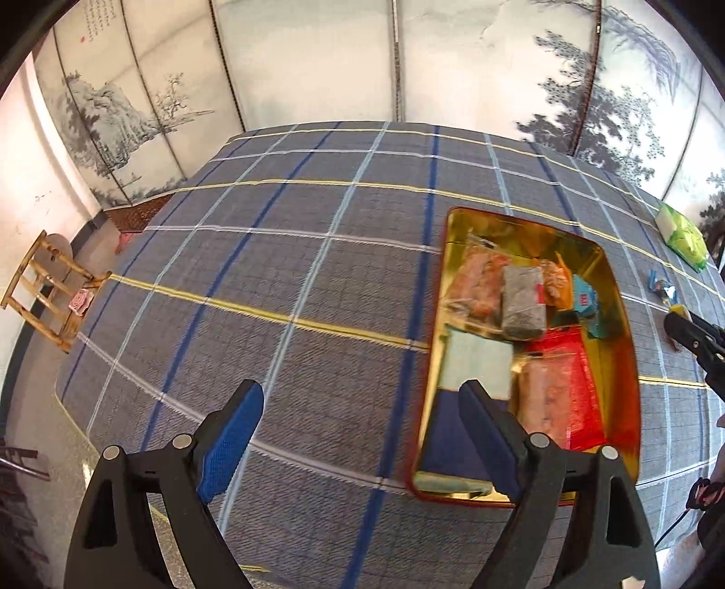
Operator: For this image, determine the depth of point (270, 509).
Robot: 0.154 m.
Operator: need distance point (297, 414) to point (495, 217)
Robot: 0.243 m.
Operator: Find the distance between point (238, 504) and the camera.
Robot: 0.155 m.
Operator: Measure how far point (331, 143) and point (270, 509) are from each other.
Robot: 0.531 m.
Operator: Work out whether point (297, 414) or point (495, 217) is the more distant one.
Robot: Point (495, 217).
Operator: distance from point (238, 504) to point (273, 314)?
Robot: 0.168 m.
